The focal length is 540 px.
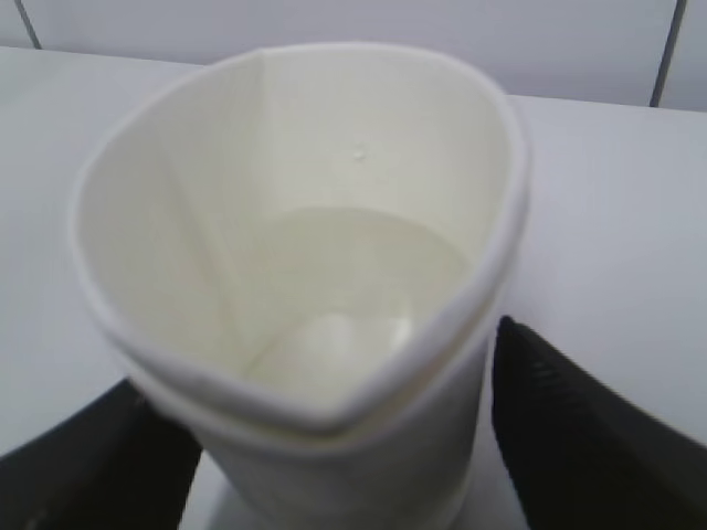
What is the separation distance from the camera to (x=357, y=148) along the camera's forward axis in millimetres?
119

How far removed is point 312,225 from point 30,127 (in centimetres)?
24.4

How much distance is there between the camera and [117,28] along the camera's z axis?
0.363 m

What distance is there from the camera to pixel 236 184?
0.378 feet

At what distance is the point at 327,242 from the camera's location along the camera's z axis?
0.138m

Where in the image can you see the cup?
(310, 277)

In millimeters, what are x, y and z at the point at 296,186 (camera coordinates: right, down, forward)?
(-14, -14, 125)

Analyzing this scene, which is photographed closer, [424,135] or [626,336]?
[424,135]

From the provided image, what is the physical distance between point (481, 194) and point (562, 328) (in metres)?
0.074

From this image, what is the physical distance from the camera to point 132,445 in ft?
0.265

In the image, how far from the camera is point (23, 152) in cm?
27.9

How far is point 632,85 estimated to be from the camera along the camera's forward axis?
26.0 cm

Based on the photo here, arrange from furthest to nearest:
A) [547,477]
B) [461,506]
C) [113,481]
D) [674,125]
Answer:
[674,125] > [461,506] > [547,477] > [113,481]

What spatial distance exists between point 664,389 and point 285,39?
0.266 metres

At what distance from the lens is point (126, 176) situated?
0.284 feet

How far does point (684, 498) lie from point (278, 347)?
113 mm

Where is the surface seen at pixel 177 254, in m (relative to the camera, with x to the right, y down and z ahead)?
(-0.033, 0.002, 0.101)

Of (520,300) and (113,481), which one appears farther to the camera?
(520,300)
